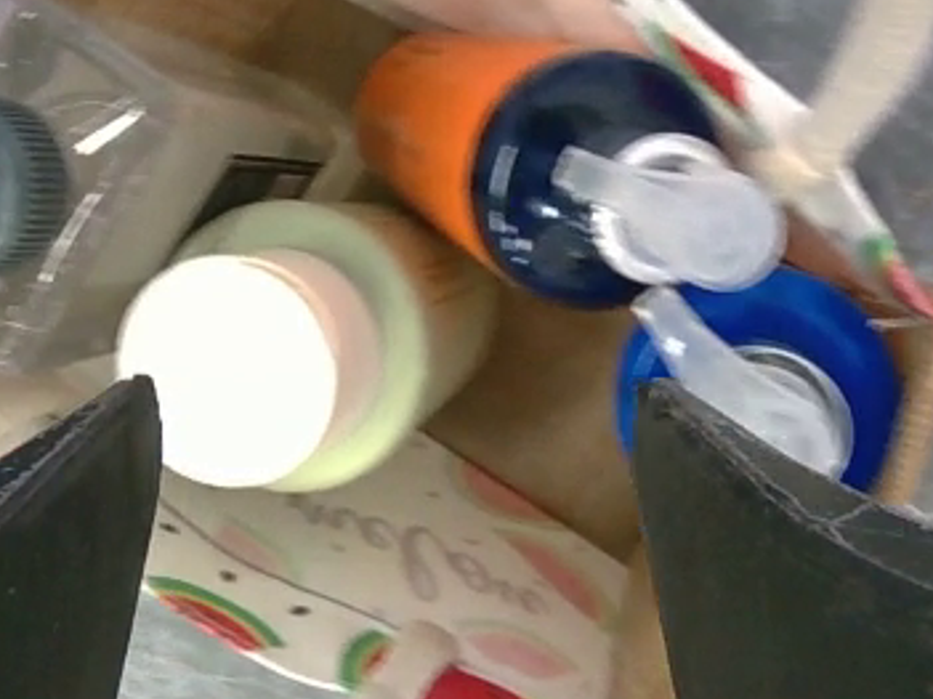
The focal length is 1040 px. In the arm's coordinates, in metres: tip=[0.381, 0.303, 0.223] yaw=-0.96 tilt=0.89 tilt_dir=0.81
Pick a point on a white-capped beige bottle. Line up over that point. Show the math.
White-capped beige bottle: pixel (307, 330)
Where the gripper would land: (537, 334)
Offset right in the image ≈ -0.029 m
Offset up in the image ≈ 0.008 m
Image right, in the arm's axes = (cos(yaw), sin(yaw)) = (cos(-0.96), sin(-0.96)) = (0.574, -0.819)
Image up, in the arm's axes = (-sin(yaw), cos(yaw)) = (0.819, 0.574)
Move = offset right × image right + offset up × image up = -0.029 × (0.574, -0.819) + 0.008 × (0.819, 0.574) = (-0.010, 0.028) m
Target = tip + move = (0.381, 0.303) + (-0.010, 0.028) = (0.371, 0.331) m
Distance to move = √((-0.010)² + 0.028²) = 0.030 m
Lined up before moving (within 0.02 m)? 0.030 ≥ 0.02, so no
